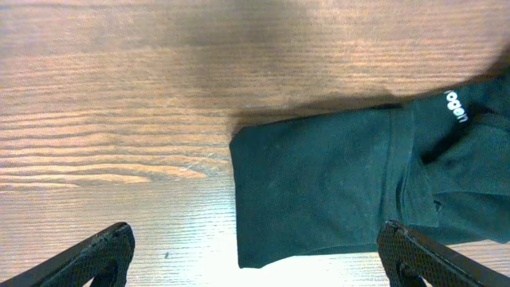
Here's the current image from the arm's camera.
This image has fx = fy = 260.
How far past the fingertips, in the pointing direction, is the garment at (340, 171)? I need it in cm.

around 14.0 cm

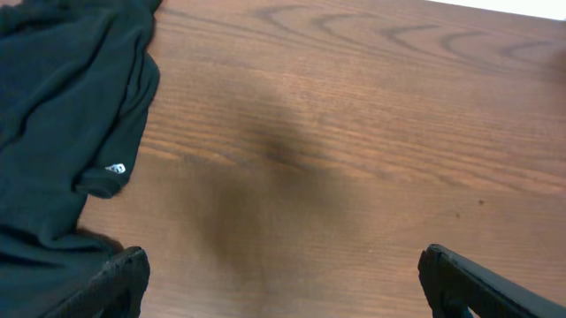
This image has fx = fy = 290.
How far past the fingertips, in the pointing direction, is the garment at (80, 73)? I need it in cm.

around 25.6 cm

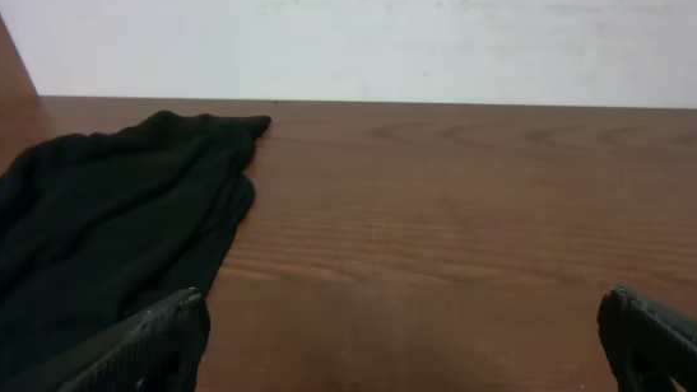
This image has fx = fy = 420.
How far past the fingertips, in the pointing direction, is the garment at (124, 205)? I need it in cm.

around 22.3 cm

